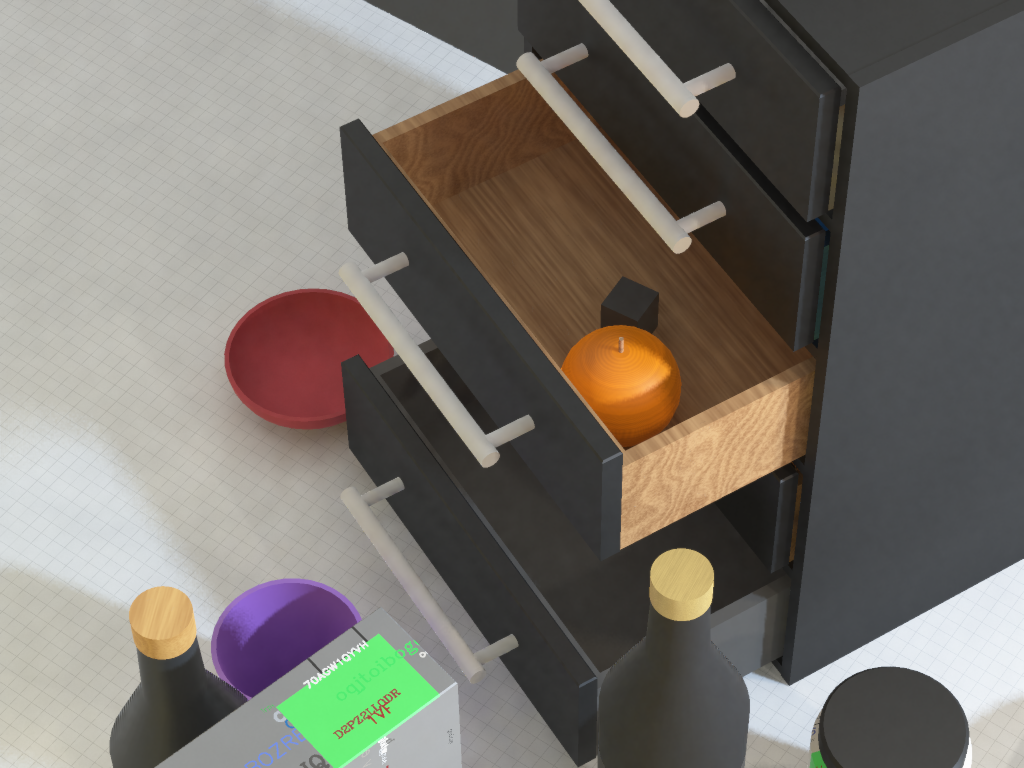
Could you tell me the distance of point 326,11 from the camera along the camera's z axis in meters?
2.031

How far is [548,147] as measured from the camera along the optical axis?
65.50 inches

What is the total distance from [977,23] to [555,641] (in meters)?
0.452

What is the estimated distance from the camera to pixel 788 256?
4.621 ft

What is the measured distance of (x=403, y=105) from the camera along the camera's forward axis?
6.479 ft

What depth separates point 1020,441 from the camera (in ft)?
5.344

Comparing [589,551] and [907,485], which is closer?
[907,485]

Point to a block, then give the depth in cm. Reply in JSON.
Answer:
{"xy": [631, 306], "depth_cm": 155.9}

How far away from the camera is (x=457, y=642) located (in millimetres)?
1641

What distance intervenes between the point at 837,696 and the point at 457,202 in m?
0.351

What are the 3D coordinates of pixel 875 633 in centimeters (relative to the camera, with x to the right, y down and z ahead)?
(21.2, 14.6, 170.2)

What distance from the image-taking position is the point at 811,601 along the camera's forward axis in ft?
5.339

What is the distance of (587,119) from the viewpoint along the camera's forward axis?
1485 millimetres

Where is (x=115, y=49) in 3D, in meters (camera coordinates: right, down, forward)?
(-0.273, -0.230, 2.011)

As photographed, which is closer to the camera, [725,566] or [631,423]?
[631,423]

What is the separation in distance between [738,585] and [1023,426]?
0.670ft

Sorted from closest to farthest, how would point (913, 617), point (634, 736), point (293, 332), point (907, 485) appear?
point (634, 736) < point (907, 485) < point (913, 617) < point (293, 332)

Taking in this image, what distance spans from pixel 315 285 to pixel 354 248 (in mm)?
39
